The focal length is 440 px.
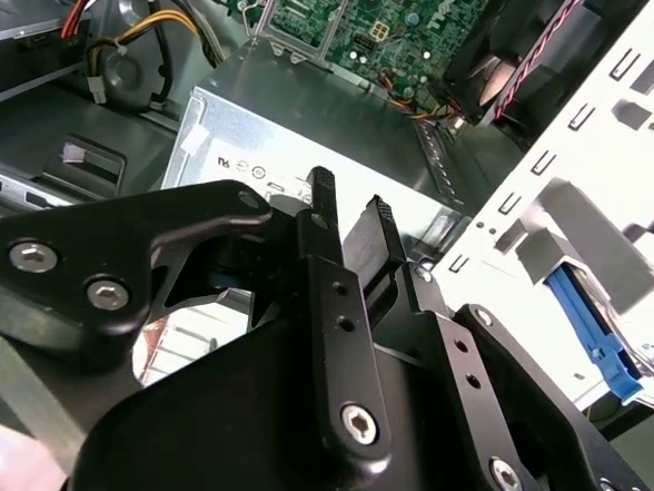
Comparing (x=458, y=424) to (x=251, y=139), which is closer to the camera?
(x=458, y=424)

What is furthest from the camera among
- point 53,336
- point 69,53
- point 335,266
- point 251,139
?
point 69,53

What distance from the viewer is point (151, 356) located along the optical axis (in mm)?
518

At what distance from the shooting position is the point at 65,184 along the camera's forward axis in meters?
0.217

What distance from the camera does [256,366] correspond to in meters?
0.074

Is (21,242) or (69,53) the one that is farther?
(69,53)

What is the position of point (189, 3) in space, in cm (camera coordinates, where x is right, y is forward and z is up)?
(-9.2, 28.7, 16.2)

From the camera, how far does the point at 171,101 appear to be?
0.339 metres

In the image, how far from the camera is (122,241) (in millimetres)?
79

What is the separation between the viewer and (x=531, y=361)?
0.104 m

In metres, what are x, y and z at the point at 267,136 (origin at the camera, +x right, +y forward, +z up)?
(-0.027, 0.199, 0.050)

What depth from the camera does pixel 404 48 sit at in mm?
302

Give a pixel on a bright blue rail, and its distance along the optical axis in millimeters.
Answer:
[590,327], 322 millimeters

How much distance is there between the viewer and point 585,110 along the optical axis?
171mm

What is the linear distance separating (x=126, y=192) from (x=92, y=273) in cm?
20.7

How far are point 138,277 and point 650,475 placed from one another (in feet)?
7.636

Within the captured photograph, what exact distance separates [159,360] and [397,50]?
433 millimetres

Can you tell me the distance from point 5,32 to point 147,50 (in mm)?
105
